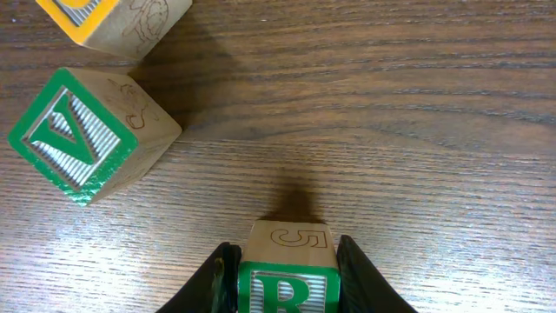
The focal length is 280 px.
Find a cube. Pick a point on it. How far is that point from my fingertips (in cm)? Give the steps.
Where the fingertips would meet: at (275, 257), depth ~ 9.5 cm
Cube: at (93, 133), depth ~ 8.0 cm
Forward = object depth - fingertip depth = 8.0 - 9.5 = -1.5 cm
Right of the fingertips ~ -5.2 cm
Down from the fingertips ~ -4.1 cm
Straight-line distance = sqrt(forward**2 + right**2 + down**2) = sqrt((-1.5)**2 + (-5.2)**2 + (-4.1)**2) = 6.8 cm
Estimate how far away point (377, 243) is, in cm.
11.1
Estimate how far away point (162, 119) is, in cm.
10.1
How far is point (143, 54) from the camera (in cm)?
10.3
